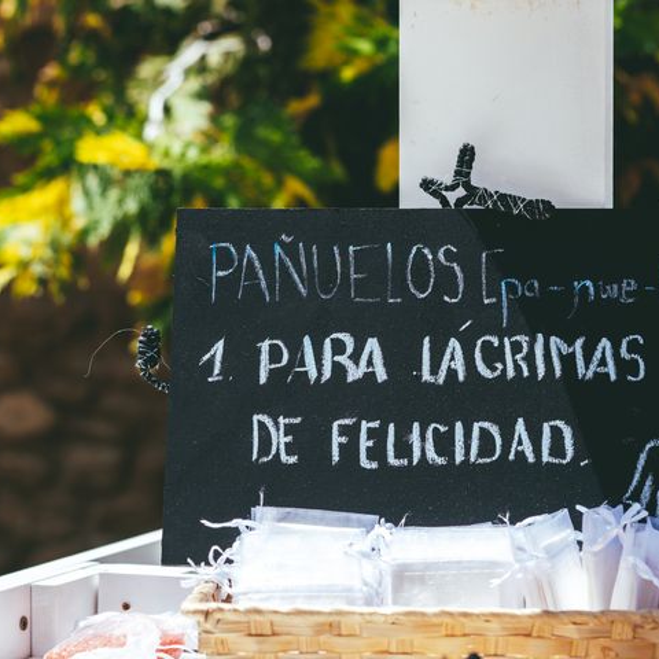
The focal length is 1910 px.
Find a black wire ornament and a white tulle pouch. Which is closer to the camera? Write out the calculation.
Black wire ornament: at (479, 194), depth ~ 137.4 cm
White tulle pouch: at (448, 567), depth ~ 122.2 cm
Comparison: 122.2 < 137.4
Closer: white tulle pouch
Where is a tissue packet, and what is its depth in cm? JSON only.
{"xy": [304, 567], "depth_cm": 122.2}
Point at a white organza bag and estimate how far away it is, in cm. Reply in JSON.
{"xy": [604, 548], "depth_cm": 122.2}
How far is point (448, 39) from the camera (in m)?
1.43
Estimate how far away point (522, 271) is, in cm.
134.2
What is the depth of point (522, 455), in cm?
133.2
